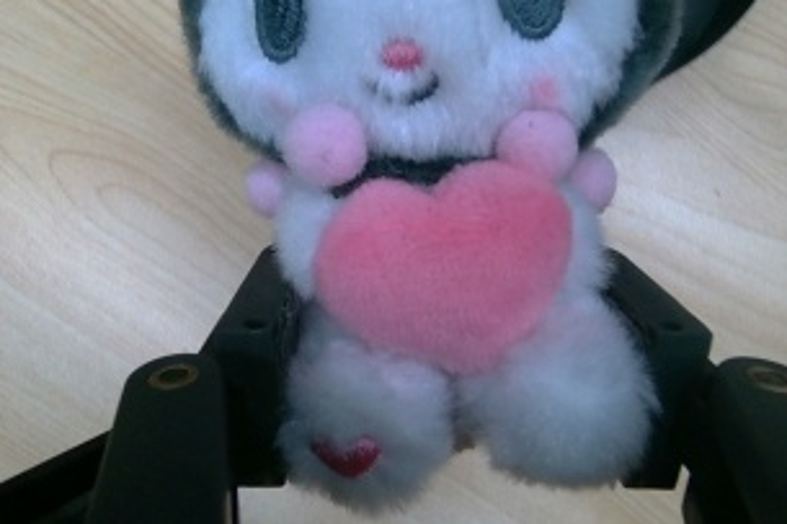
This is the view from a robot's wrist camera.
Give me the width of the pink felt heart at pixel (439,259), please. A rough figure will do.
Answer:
Probably around 25 mm.
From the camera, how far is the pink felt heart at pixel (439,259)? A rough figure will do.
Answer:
Roughly 57 mm.
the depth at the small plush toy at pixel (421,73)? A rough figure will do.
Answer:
Close to 58 mm.
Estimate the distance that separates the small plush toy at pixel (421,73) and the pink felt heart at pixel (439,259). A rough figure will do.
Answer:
It's about 20 mm.
